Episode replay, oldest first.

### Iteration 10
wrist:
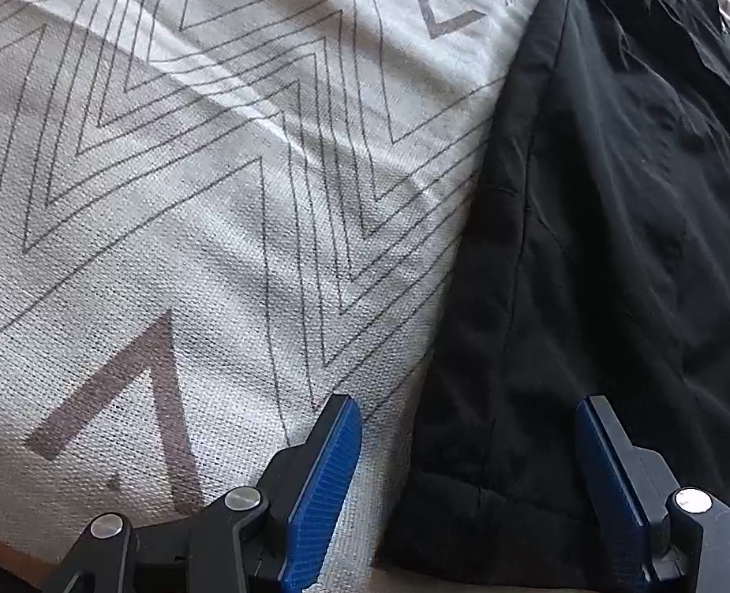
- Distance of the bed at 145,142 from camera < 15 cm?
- Yes.

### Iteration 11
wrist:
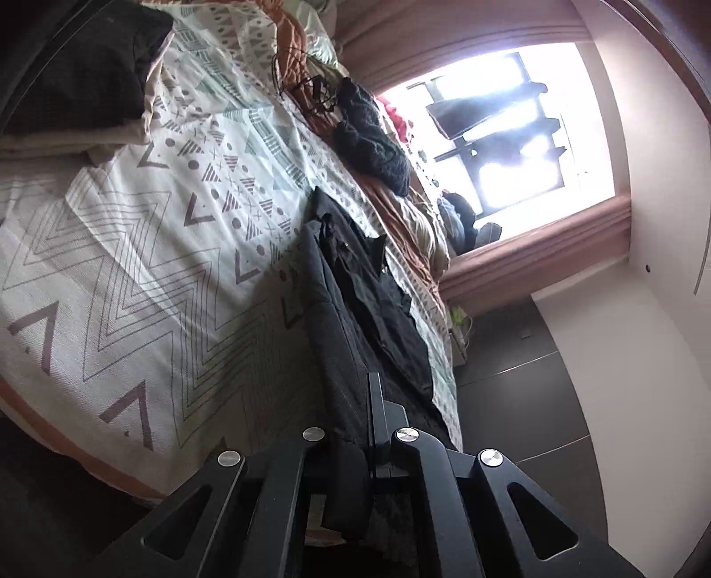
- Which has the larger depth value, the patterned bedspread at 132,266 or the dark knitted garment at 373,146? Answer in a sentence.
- Between the patterned bedspread at 132,266 and the dark knitted garment at 373,146, the object deeper in the scene is the dark knitted garment.
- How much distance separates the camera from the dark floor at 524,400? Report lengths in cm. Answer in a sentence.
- The dark floor at 524,400 appears at a camera distance of 158.2 cm.
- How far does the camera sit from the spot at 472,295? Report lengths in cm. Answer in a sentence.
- The distance from the camera to the spot at 472,295 comes out to 199.3 cm.

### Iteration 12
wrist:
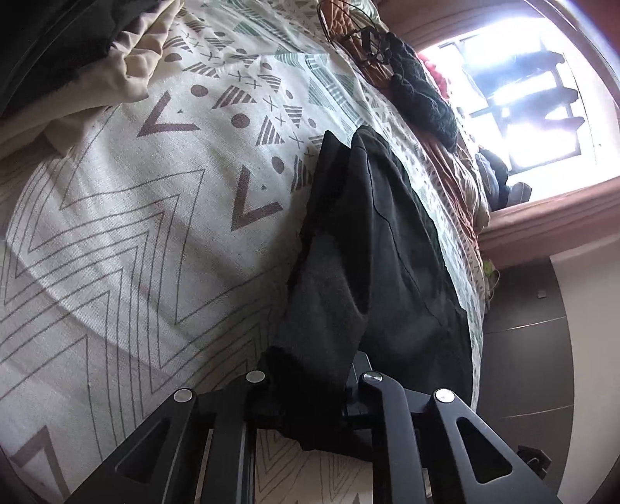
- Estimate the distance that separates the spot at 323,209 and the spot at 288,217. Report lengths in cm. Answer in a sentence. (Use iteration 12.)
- Taking depth into account, the spot at 323,209 and the spot at 288,217 are 3.1 cm apart.
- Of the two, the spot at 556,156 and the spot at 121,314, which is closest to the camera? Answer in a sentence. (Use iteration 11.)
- The nearer to the camera, of the spot at 556,156 and the spot at 121,314, is the spot at 121,314.
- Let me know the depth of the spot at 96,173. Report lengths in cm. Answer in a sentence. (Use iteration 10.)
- The z-distance from the camera to the spot at 96,173 is 10.3 cm.
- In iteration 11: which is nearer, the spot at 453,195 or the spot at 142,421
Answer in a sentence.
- From the camera's viewpoint, the closer of the spot at 453,195 and the spot at 142,421 is the spot at 142,421.
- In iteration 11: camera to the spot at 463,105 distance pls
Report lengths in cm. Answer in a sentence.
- From where the picture was taken, the spot at 463,105 is about 144.0 cm away.
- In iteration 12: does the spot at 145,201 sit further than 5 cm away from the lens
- Yes.
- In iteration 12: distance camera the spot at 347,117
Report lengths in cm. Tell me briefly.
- The camera depth at the spot at 347,117 is 32.7 cm.
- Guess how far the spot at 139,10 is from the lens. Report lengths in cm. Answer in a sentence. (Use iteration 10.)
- From the lens, the spot at 139,10 is about 12.2 cm away.
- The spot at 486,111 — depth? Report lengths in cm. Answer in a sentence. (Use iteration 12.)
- The camera sees the spot at 486,111 at a depth of 145.5 cm.
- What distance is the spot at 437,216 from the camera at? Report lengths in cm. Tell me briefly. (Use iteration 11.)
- The depth of the spot at 437,216 is 178.7 cm.
